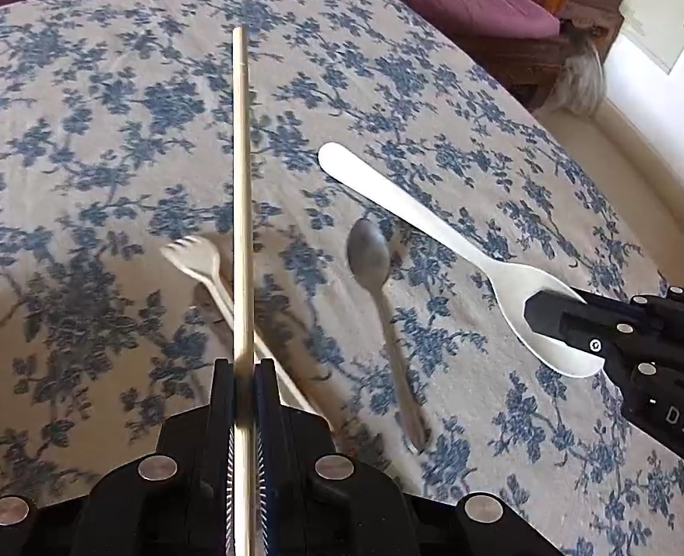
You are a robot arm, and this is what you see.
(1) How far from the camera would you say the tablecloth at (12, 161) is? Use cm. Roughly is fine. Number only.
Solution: 28
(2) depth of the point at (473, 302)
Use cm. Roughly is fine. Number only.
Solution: 31
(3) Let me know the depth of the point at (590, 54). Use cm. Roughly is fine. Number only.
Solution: 141
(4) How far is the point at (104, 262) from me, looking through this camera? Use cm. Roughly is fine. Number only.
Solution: 26
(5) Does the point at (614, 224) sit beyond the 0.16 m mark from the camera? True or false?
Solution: True.
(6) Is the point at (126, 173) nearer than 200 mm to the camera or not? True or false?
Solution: False.
